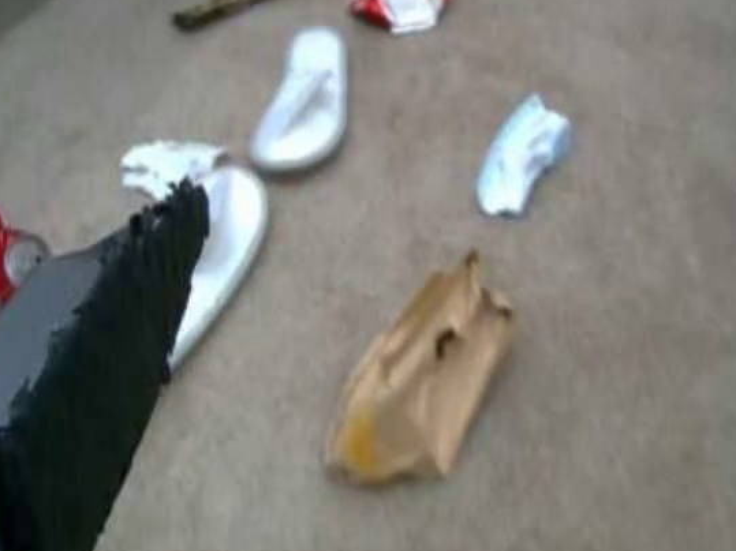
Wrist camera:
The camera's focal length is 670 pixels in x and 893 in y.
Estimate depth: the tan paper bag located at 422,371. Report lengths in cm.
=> Looks like 52 cm.
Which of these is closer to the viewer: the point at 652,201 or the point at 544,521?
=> Should be the point at 544,521.
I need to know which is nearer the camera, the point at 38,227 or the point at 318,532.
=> The point at 318,532 is in front.
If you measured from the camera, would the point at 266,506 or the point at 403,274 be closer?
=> Looks like the point at 266,506.
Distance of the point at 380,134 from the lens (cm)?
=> 81 cm.
